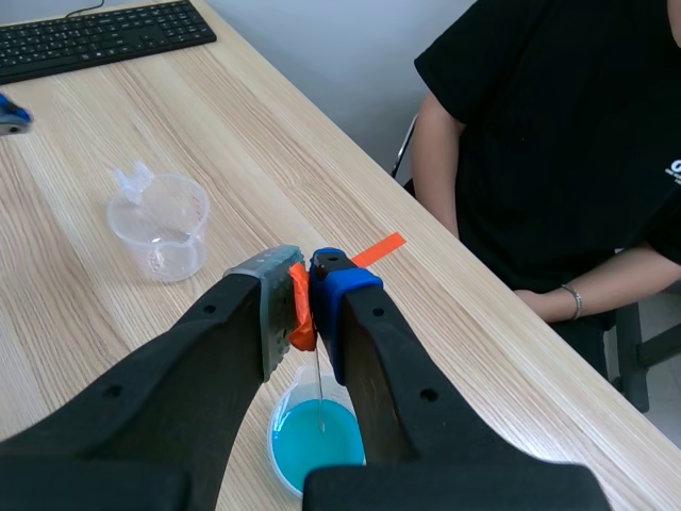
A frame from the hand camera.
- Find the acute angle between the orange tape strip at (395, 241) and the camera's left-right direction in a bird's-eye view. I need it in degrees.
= 38
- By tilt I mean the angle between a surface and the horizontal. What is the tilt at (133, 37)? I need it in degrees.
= 5
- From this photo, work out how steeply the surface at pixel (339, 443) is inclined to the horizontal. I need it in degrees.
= 15
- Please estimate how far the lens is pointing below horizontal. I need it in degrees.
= 55
